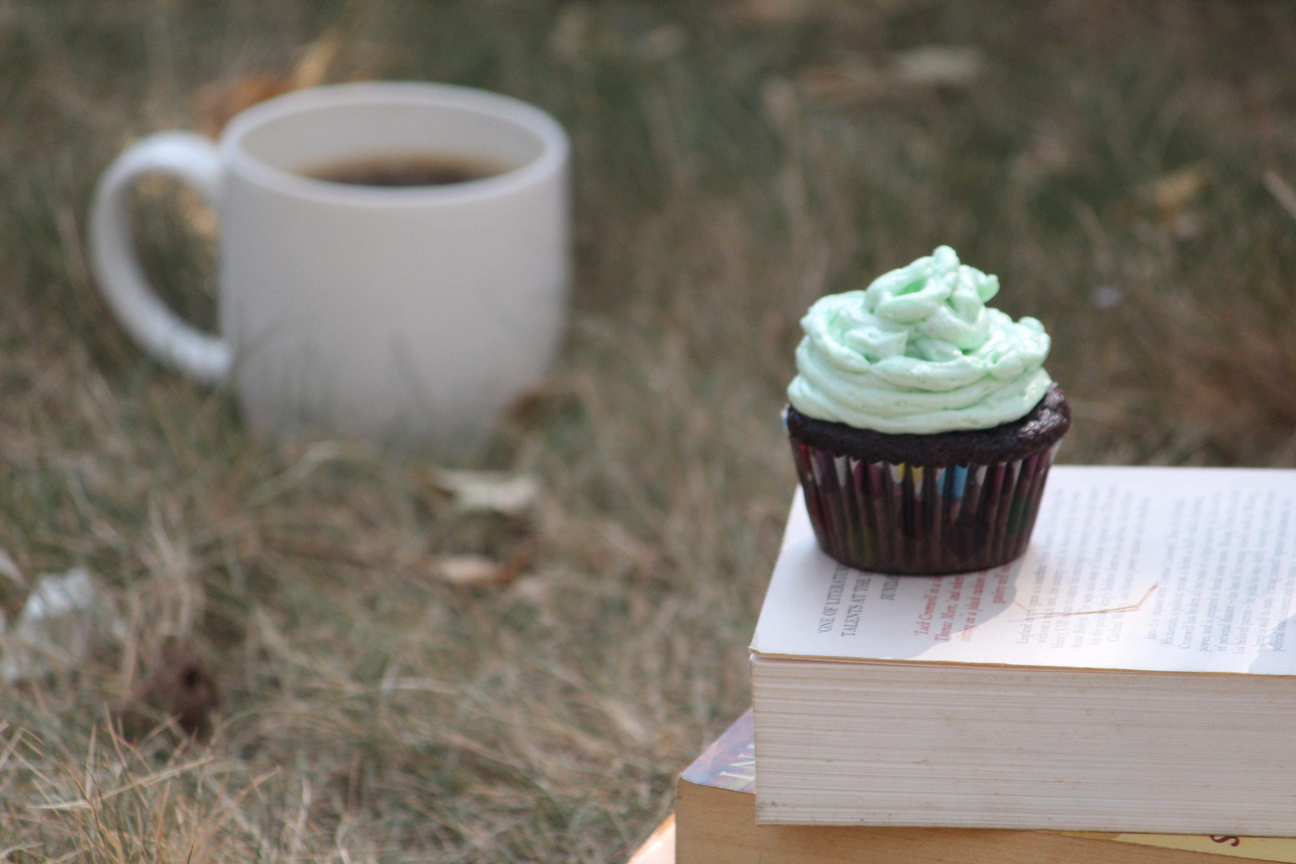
Can you tell how far the mint green frosting at [920, 352] is from the camera (cm)?
Answer:
approximately 47.4 cm
Can you tell how far the chocolate cupcake top at [948, 442] is from the camera (cm)?
Answer:
approximately 46.9 cm
Can you tell how far the dark cupcake liner is from the camera (cm)?
Answer:
approximately 47.6 cm
Can you tell how far the cupcake is from the camera (cm)?
Answer:
approximately 46.7 cm
Can you tell how far pixel [918, 430] is from the camera (cm)?
Answer:
approximately 46.9 cm
Can you tell how far pixel [1189, 604] is from the camera (cm)?
Answer:
approximately 46.6 cm
